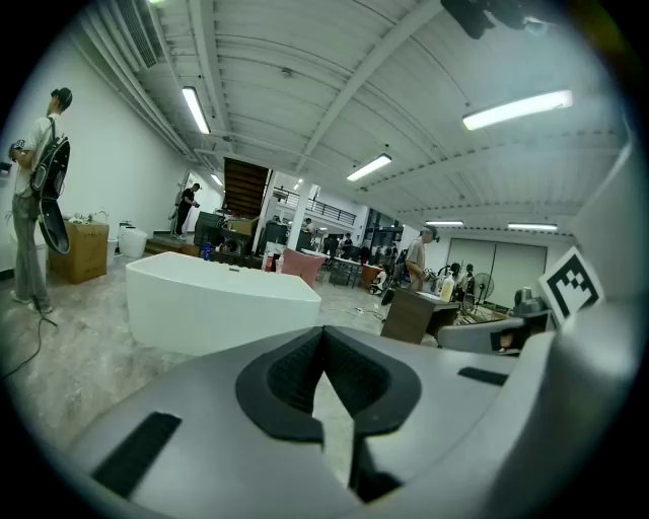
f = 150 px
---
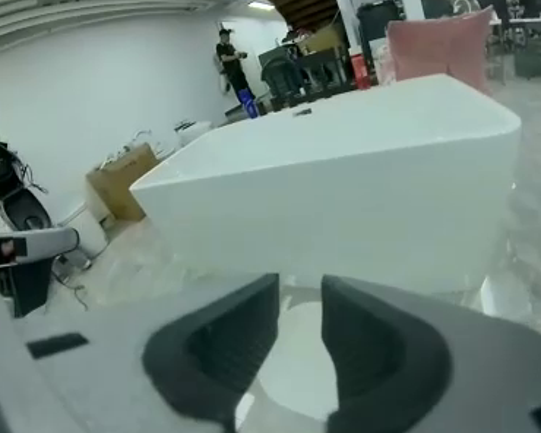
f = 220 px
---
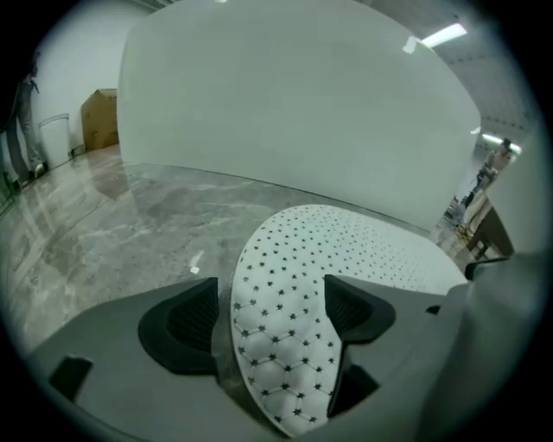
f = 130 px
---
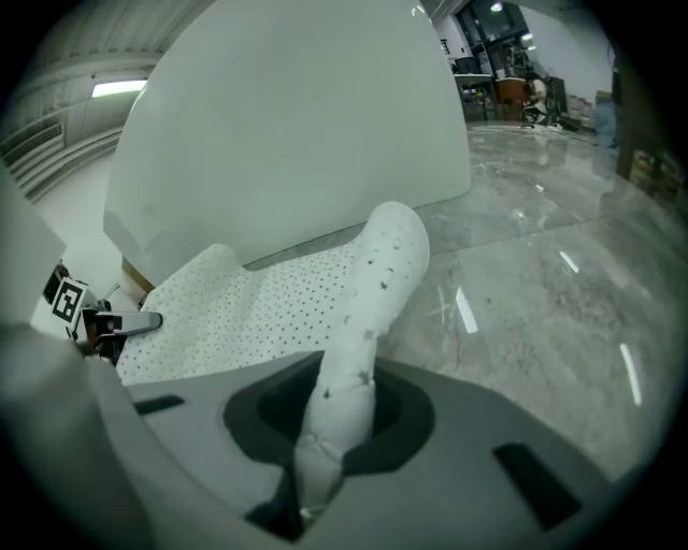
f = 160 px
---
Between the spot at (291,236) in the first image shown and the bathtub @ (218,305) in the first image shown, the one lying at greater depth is the spot at (291,236) in the first image shown.
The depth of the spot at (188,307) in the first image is 0.74m.
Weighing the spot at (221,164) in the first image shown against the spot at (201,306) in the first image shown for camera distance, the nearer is the spot at (201,306) in the first image shown.
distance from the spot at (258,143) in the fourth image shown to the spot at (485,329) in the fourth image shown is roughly 0.40m
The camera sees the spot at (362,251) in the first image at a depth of 4.89m.
